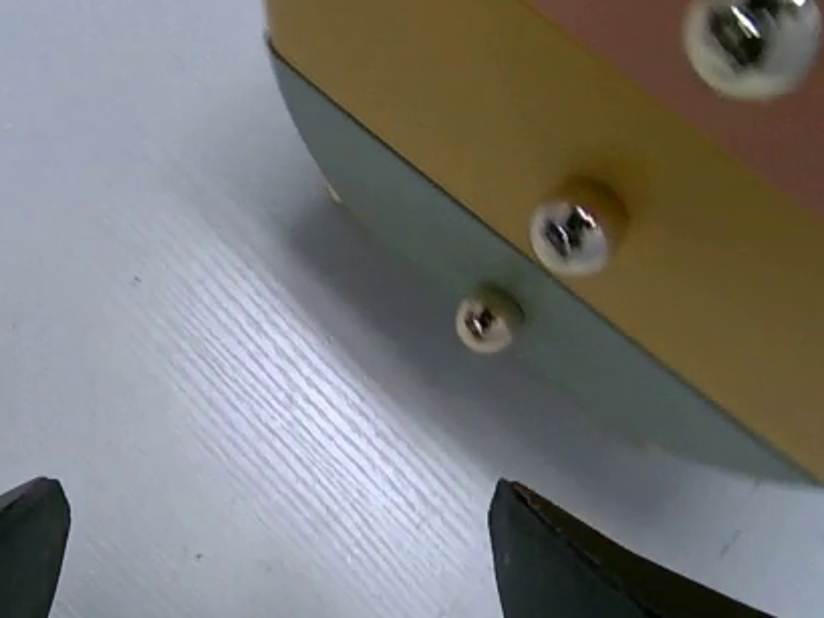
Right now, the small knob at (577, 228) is 86mm from the gripper tips.
